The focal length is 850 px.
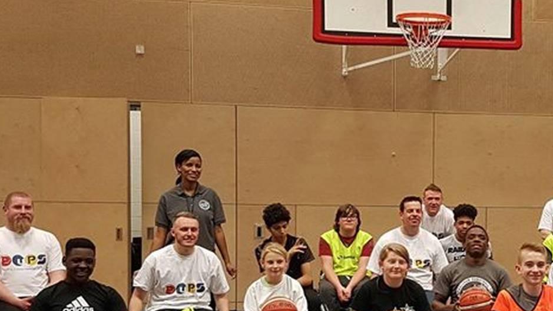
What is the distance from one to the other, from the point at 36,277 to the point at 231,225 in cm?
412

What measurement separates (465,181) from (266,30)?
9.23 feet

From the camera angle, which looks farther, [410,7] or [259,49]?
[259,49]

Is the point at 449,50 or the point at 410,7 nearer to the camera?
the point at 410,7

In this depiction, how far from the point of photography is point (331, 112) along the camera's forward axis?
31.5 ft

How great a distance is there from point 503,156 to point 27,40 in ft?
17.6

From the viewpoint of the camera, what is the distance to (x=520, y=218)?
31.6 ft

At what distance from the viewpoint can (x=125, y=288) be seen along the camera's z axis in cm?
955

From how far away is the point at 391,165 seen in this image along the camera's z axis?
963cm

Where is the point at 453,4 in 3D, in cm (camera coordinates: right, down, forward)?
(170, -145, 809)

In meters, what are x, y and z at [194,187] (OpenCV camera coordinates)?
(-0.61, 0.25, 6.51)

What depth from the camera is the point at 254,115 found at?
9.59 metres

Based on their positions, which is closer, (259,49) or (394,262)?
(394,262)

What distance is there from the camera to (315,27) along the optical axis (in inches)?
314

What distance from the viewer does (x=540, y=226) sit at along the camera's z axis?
763cm

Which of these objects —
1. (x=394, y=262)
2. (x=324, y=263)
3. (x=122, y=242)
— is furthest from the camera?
(x=122, y=242)

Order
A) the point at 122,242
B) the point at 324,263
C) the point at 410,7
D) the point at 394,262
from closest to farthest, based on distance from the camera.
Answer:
the point at 394,262, the point at 324,263, the point at 410,7, the point at 122,242

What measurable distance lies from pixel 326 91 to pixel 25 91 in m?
3.22

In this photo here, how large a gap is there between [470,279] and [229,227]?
191 inches

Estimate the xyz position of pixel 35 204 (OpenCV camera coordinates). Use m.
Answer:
(-2.56, 0.54, 9.49)

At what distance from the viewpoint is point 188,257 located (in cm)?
544

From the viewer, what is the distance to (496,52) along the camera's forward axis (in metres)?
9.65

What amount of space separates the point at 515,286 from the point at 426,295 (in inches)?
35.1
